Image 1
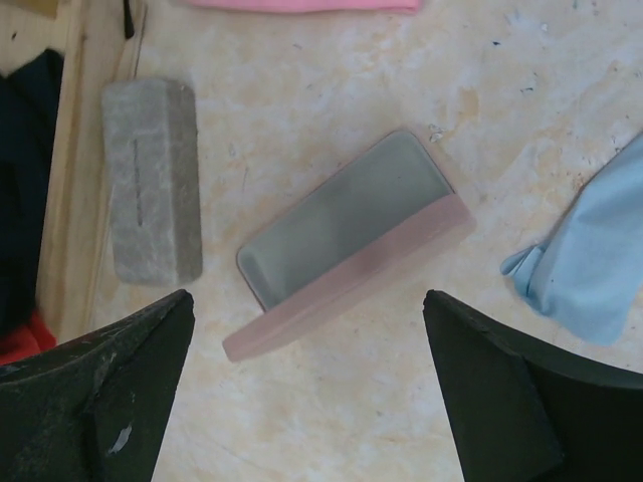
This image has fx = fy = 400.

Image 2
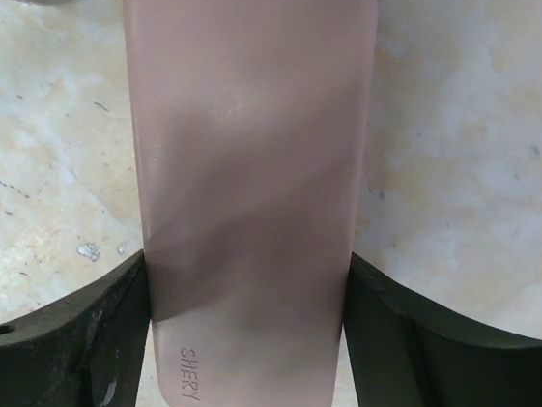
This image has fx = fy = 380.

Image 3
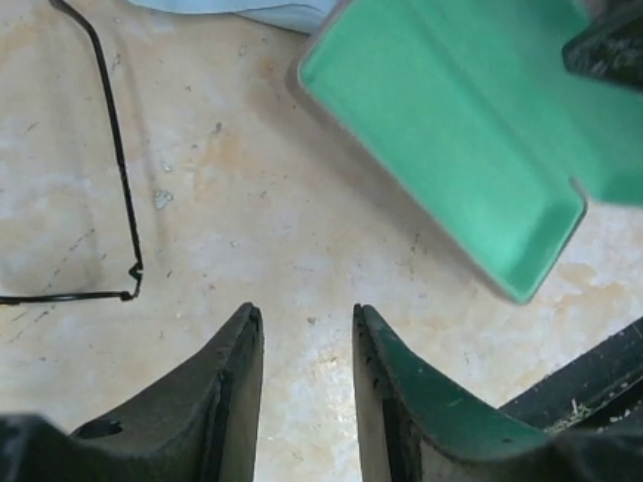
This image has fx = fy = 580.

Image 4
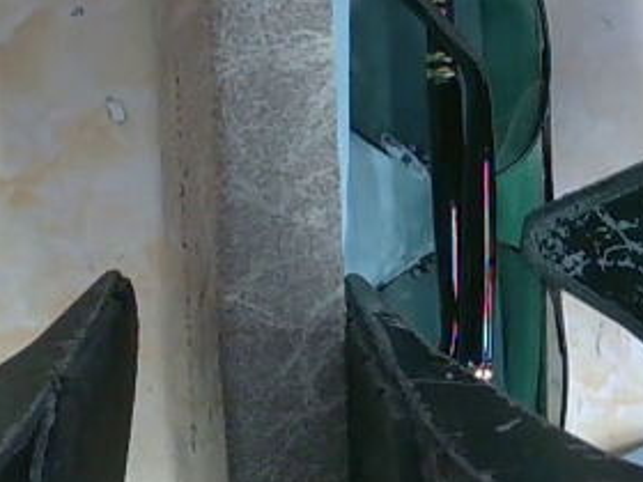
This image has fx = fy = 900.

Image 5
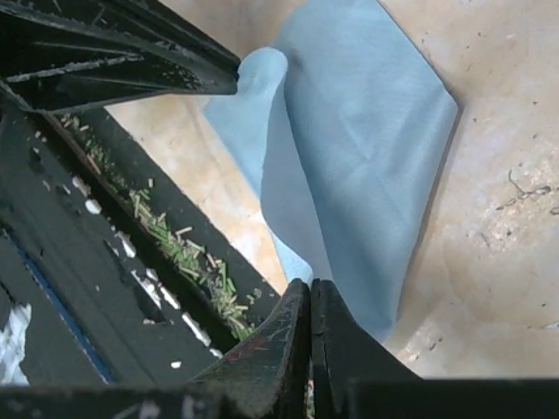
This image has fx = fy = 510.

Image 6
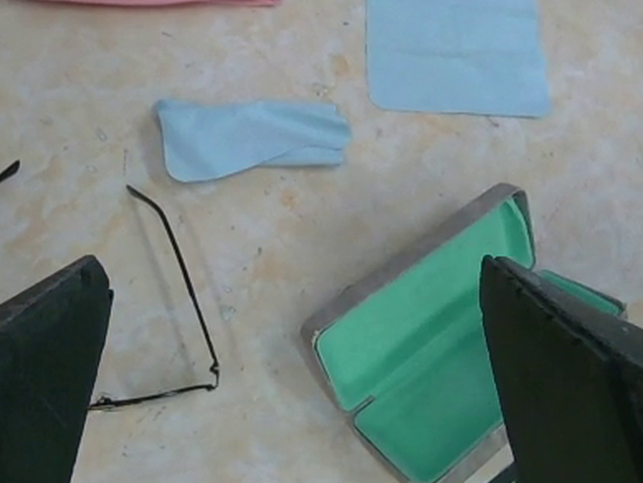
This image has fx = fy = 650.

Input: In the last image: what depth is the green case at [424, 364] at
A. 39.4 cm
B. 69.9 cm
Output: A
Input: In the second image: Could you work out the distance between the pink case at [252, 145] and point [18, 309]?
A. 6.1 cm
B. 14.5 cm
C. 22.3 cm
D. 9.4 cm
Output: B
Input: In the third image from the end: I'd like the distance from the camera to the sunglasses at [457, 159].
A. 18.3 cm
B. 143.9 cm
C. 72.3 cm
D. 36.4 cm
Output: A
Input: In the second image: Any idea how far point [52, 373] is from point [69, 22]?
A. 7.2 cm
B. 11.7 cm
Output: B
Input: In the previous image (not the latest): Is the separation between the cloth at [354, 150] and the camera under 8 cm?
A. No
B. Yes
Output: A
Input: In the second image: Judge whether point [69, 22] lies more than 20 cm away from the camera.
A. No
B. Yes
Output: A
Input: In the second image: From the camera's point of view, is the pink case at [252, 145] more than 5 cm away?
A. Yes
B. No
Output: A
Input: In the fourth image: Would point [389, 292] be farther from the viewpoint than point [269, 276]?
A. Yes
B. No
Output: A
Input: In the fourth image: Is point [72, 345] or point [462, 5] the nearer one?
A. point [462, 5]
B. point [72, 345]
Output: B
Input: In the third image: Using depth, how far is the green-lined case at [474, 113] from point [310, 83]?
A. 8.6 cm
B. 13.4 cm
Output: A
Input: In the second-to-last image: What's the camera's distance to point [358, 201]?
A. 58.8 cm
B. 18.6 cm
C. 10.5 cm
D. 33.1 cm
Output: B
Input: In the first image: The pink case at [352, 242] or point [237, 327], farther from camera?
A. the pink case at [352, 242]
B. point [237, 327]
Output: B
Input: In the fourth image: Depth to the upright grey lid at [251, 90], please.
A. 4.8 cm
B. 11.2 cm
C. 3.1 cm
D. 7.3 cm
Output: B
